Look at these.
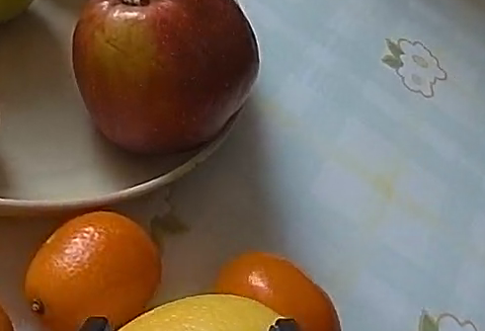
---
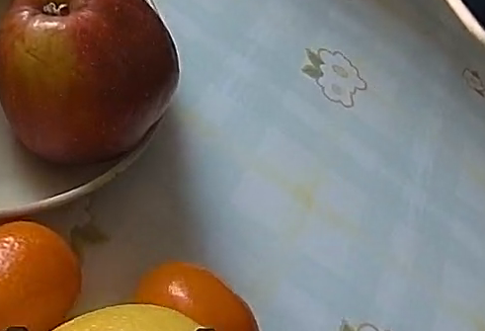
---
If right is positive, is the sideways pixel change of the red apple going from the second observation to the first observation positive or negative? positive
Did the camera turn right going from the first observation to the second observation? yes
